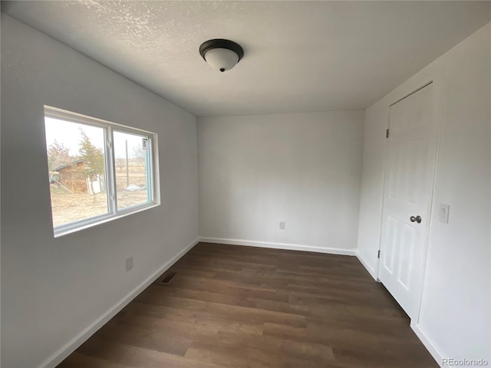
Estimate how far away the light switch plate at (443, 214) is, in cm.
142.0
